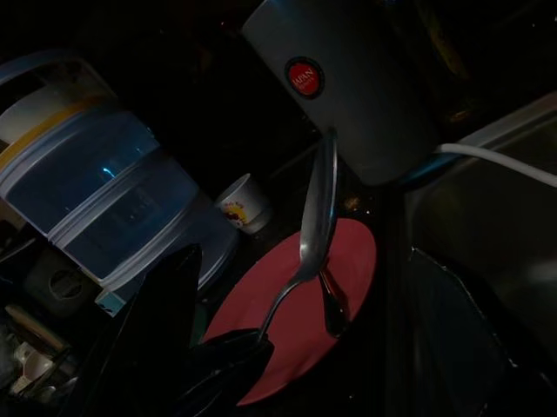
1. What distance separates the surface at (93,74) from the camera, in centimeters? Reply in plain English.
The camera sees the surface at (93,74) at a depth of 55.6 centimeters.
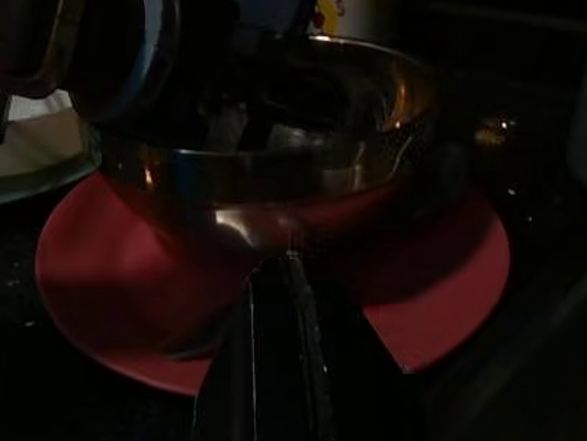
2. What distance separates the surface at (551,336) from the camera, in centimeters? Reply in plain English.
The camera sees the surface at (551,336) at a depth of 28.7 centimeters.
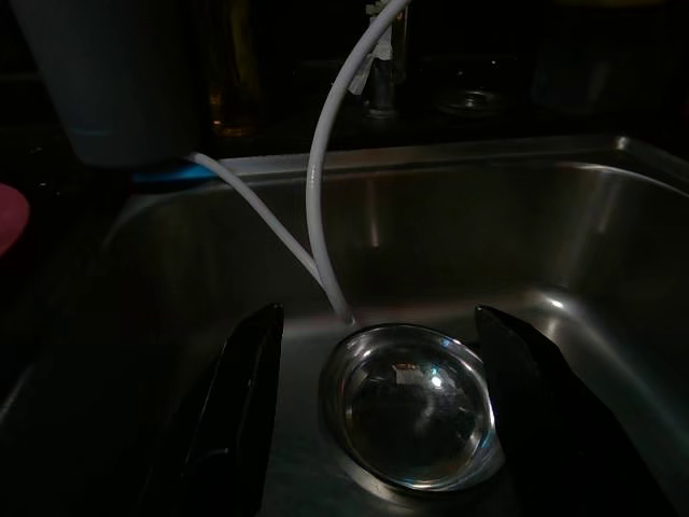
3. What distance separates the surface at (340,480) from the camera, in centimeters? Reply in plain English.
The camera sees the surface at (340,480) at a depth of 36.0 centimeters.
